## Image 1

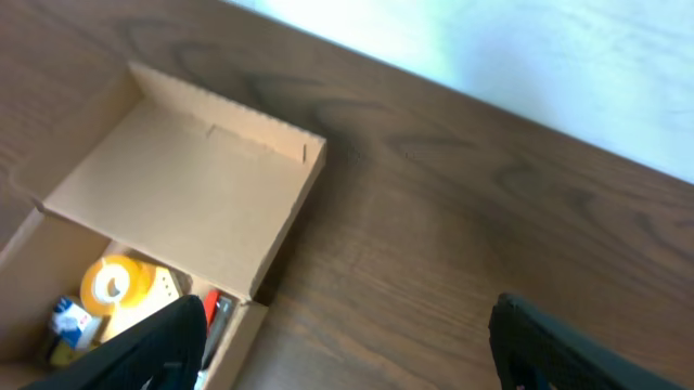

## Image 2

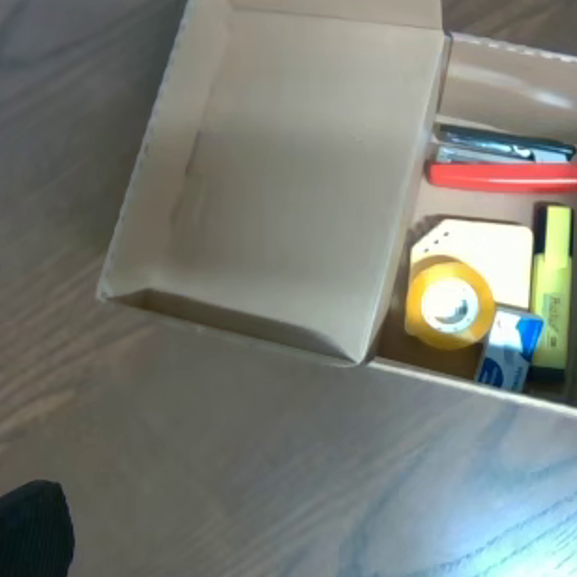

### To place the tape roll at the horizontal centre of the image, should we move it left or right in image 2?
left

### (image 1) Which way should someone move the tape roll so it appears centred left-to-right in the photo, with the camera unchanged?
right

